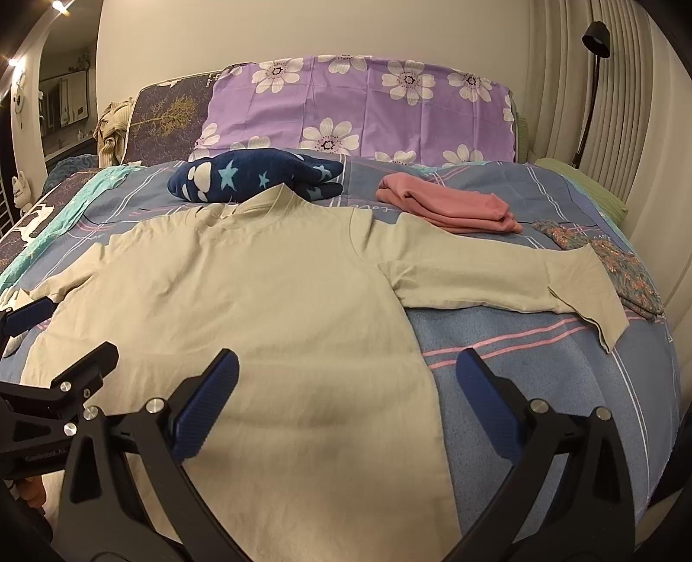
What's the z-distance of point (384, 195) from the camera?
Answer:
About 52.2cm.
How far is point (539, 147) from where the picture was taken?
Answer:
It's 105.5cm away.
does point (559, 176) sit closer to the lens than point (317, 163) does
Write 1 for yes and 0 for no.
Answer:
0
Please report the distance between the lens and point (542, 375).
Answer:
I'd say 17.8cm.
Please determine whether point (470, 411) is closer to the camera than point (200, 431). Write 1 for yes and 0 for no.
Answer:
0
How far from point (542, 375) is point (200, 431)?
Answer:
The distance is about 25.4cm.
